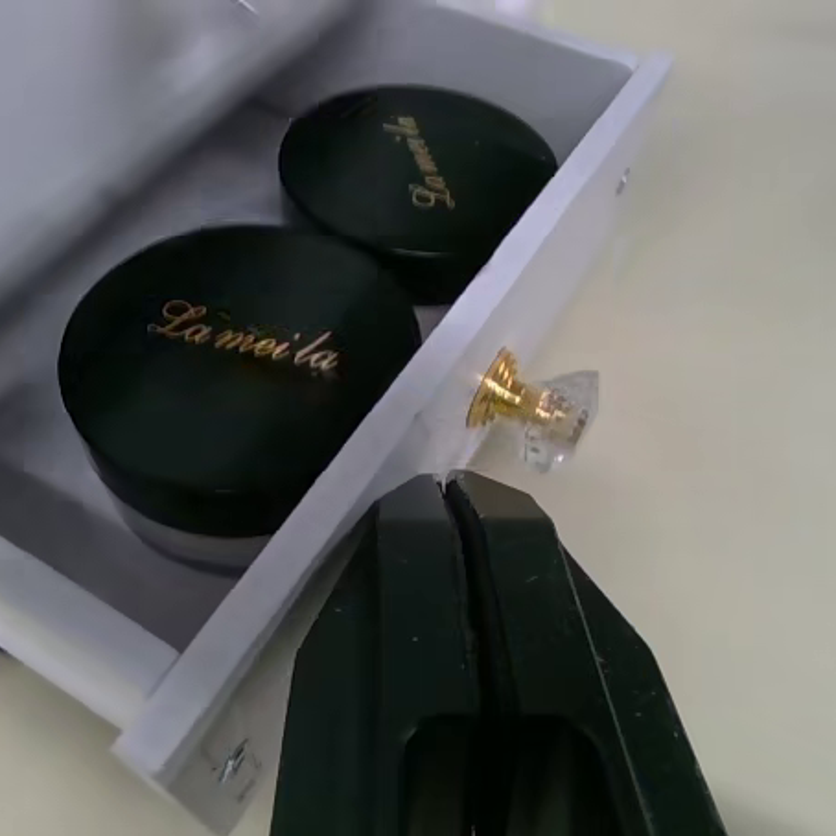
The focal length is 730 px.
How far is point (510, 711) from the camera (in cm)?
5.6
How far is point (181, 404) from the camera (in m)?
0.097
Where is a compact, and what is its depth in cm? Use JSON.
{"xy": [223, 359], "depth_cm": 10.1}
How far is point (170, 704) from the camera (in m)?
0.068
